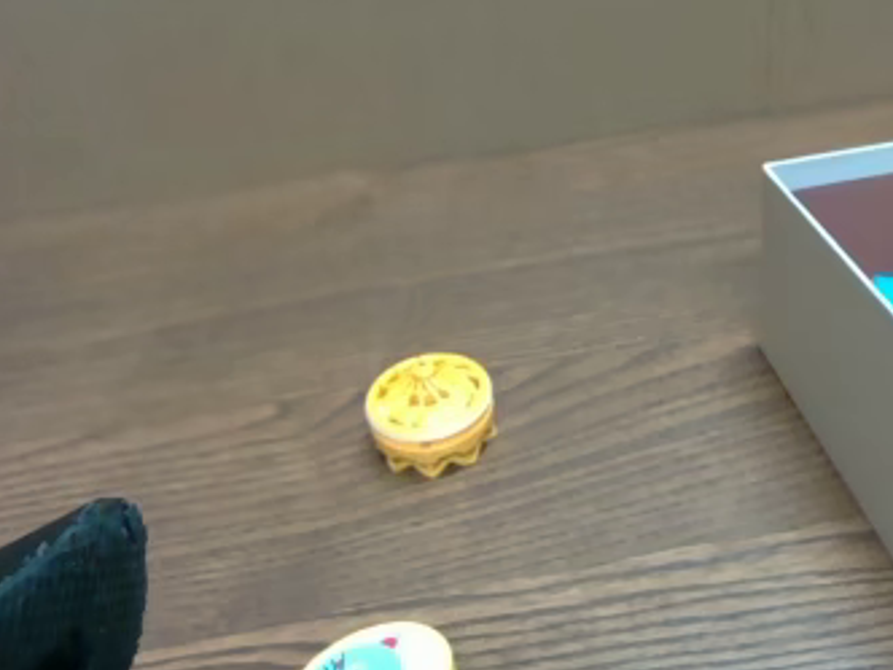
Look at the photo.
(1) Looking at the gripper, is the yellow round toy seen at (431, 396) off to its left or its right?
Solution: left
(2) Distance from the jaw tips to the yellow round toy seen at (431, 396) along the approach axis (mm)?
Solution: roughly 215 mm
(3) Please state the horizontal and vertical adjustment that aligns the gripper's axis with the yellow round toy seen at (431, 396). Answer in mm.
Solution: left by 57 mm, down by 139 mm
